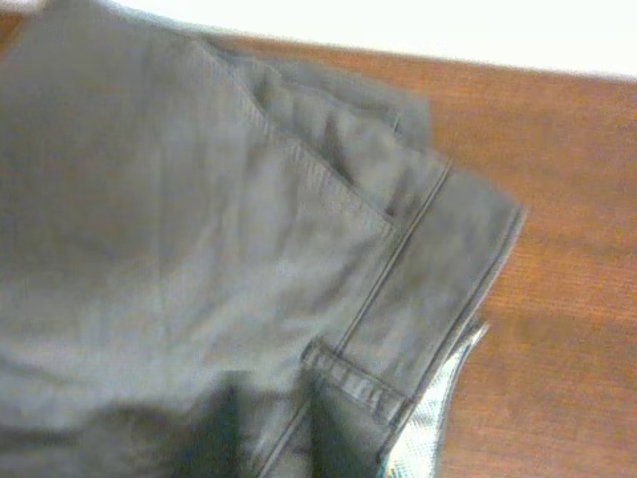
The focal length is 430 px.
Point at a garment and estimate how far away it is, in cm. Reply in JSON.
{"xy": [179, 214], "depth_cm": 22.8}
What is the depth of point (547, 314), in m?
0.218
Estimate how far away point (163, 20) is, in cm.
26.1
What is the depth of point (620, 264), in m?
0.225
